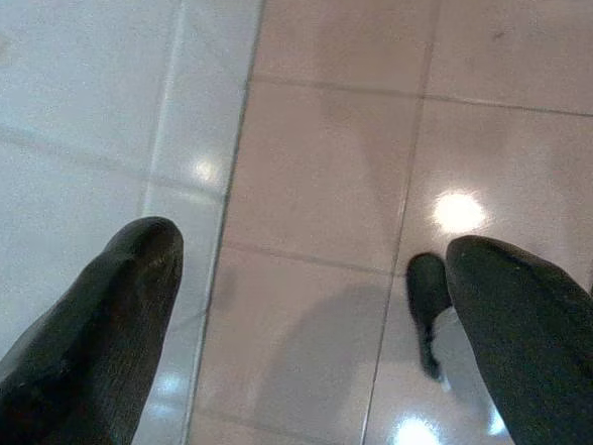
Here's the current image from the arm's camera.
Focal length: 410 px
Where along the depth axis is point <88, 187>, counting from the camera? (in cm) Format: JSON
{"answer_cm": 32.6}
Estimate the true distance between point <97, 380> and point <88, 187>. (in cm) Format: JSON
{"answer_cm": 30.4}
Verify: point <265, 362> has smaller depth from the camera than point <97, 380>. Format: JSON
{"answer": false}
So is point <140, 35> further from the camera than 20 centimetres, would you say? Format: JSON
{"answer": true}
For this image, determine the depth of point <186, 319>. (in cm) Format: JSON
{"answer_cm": 61.4}
